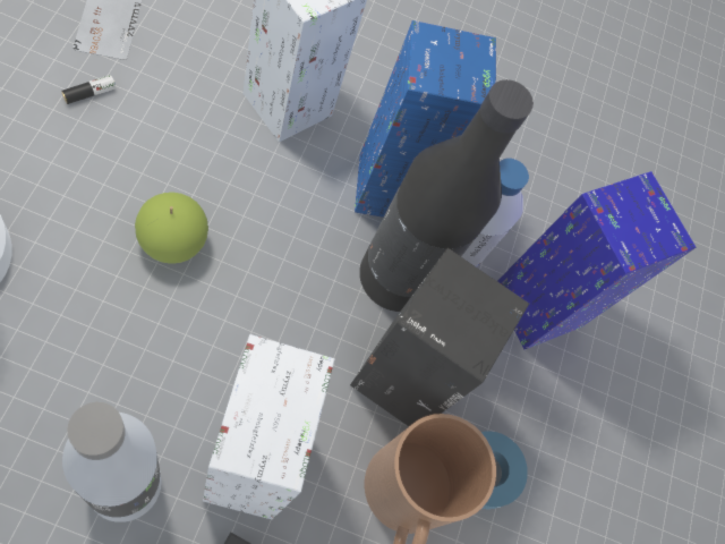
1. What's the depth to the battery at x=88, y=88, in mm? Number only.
768
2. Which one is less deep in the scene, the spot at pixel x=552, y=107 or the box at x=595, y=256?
box at x=595, y=256
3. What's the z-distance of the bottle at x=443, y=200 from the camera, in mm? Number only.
577
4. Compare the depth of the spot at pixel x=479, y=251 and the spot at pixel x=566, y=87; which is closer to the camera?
spot at pixel x=479, y=251
